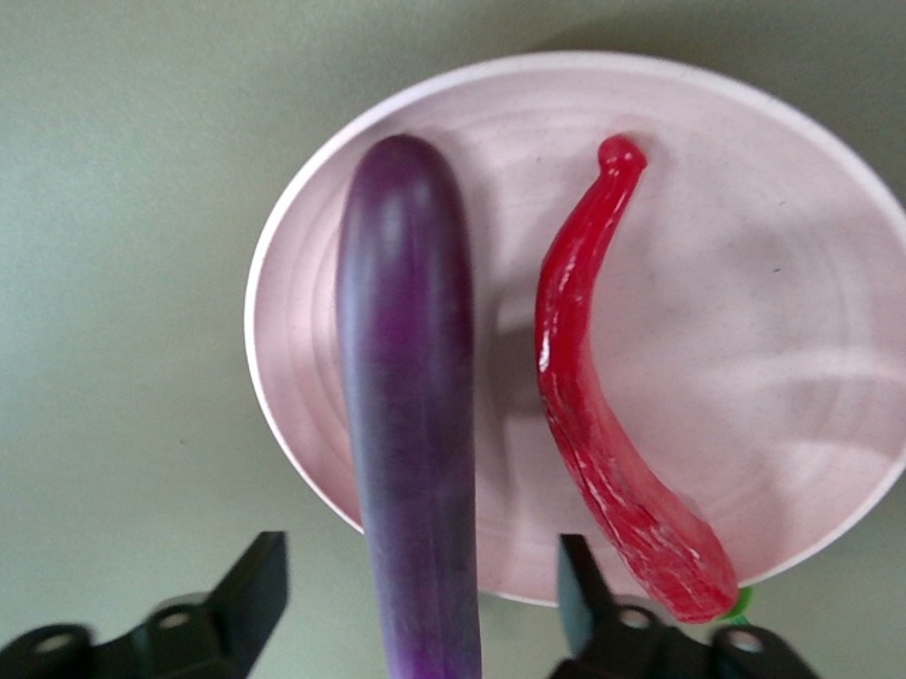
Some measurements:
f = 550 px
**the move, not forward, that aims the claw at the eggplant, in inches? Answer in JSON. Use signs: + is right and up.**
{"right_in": -0.1, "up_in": 1.7}

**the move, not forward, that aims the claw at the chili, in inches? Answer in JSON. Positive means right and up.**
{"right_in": 2.2, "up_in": 1.6}

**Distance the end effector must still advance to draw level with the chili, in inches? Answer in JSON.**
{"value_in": 0.5}

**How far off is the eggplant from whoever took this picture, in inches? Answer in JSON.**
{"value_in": 5.5}

